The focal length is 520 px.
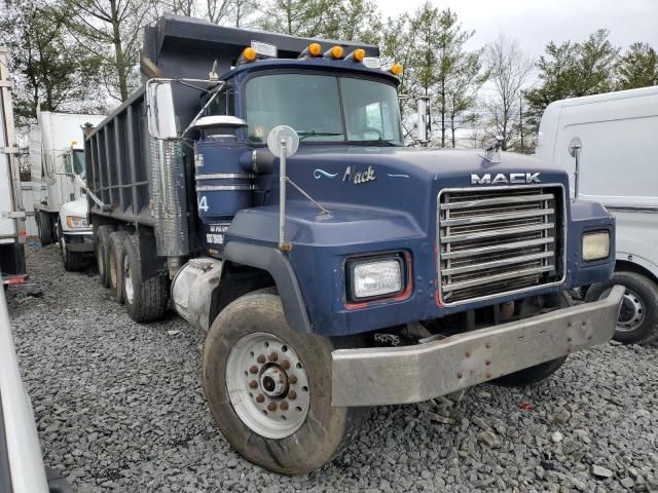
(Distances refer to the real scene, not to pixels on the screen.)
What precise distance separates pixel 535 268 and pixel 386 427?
145 cm

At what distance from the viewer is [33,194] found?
52.4ft

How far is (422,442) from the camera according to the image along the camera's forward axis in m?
3.37

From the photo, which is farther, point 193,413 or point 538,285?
point 193,413

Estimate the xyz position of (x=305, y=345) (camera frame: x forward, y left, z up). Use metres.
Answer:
(2.74, 0.12, -0.52)

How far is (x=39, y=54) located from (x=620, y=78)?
90.9 ft

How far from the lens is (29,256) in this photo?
13555mm

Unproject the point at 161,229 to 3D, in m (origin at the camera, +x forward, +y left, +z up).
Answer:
(4.71, 1.52, 0.15)

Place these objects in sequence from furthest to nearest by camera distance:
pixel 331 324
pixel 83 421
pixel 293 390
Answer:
pixel 83 421 → pixel 293 390 → pixel 331 324

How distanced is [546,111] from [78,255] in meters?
9.16

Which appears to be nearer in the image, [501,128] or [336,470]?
[336,470]

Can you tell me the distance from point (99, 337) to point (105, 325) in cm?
55

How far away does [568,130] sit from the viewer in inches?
231

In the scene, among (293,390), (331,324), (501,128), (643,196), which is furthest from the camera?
(501,128)

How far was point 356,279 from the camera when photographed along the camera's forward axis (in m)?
2.50

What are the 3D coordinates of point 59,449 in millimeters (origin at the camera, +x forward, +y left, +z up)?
(3346, 1740, -1309)

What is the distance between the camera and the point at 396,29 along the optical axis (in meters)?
22.8

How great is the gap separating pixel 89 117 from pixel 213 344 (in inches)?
463

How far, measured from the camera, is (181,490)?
9.55 feet

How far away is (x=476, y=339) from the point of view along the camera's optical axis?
2615mm

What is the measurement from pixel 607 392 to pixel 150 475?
340 centimetres

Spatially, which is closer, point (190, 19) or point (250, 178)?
point (250, 178)

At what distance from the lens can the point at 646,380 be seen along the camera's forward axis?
4.34m
